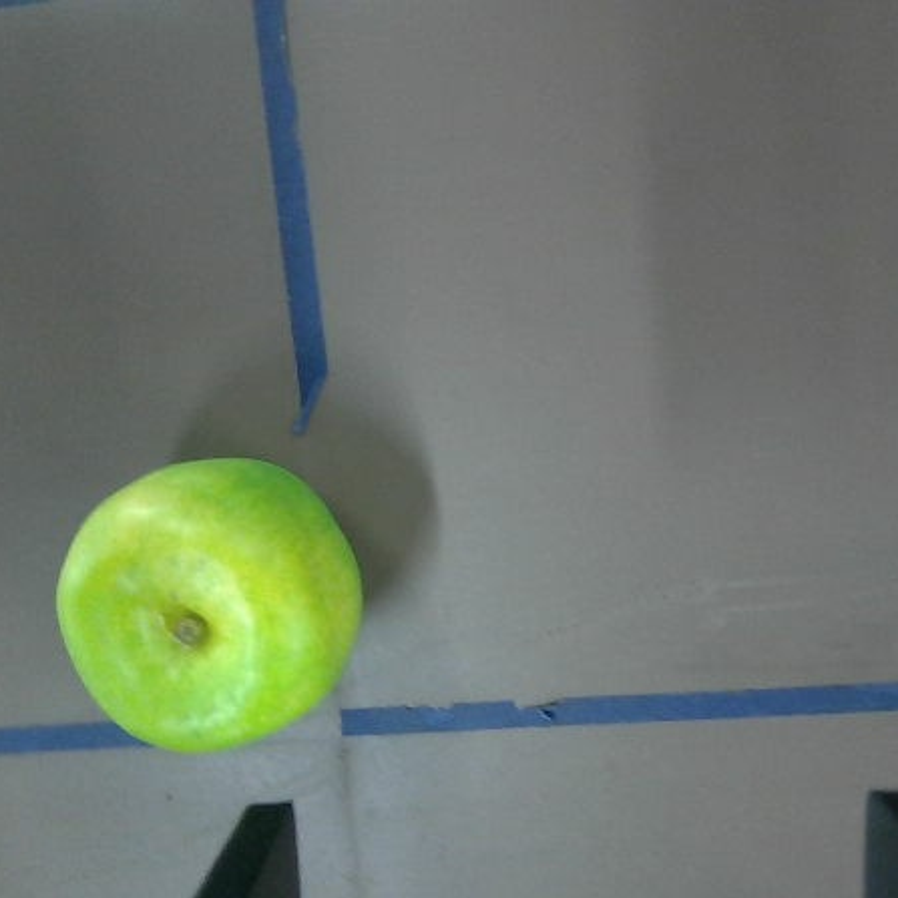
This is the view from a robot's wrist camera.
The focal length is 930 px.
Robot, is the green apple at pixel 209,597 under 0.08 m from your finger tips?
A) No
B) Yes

A)

